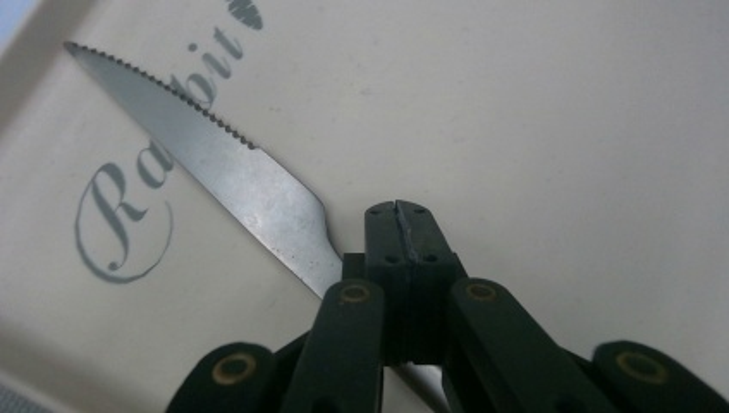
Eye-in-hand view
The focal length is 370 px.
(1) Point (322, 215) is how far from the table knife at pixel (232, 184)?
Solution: 30 millimeters or so.
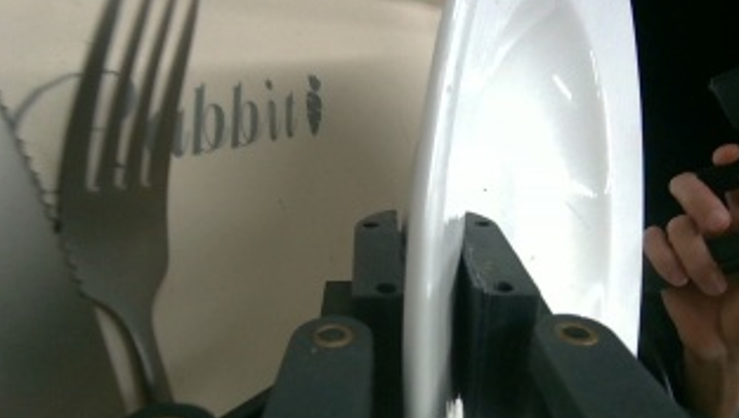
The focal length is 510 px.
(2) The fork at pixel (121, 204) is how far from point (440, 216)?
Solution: 73 millimeters or so.
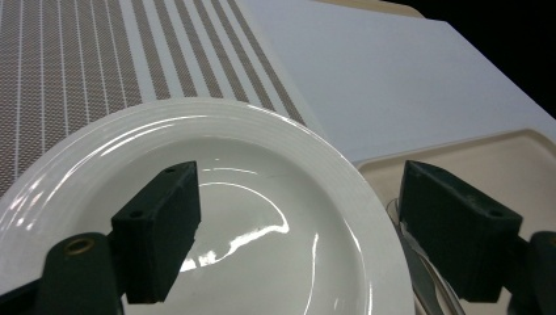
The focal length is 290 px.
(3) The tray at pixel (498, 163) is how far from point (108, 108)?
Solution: 419 millimeters or so.
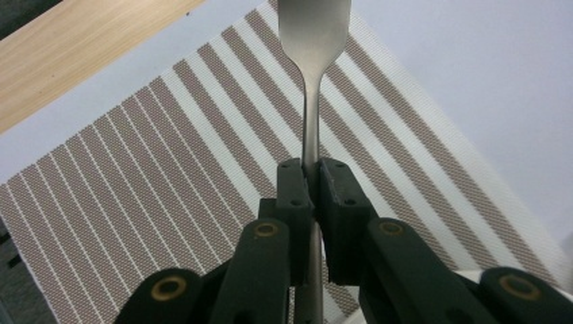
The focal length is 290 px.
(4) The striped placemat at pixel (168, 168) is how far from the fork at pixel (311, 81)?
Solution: 156 millimeters or so.
